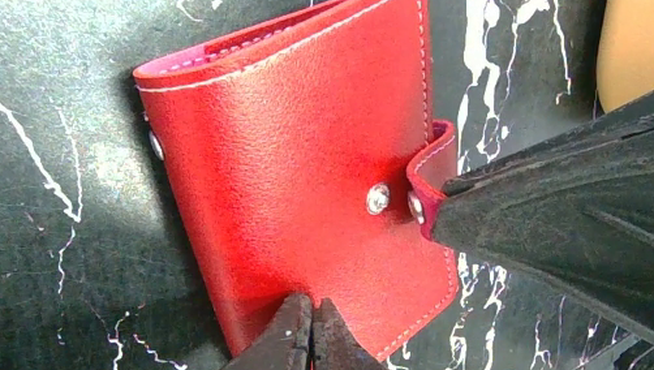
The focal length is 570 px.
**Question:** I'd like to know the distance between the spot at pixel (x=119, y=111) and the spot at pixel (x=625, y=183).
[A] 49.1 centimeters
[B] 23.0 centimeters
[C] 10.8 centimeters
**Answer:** [C]

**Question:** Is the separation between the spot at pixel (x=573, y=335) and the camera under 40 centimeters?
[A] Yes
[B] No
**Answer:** [A]

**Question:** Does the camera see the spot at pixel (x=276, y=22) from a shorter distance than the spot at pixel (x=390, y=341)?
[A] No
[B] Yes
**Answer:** [B]

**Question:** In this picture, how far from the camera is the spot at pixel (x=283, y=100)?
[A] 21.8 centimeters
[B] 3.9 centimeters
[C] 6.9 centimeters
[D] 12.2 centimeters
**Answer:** [D]

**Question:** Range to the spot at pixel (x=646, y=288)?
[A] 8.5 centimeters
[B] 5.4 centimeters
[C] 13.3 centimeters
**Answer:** [C]

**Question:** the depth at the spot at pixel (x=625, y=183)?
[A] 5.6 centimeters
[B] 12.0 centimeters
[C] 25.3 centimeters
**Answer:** [B]

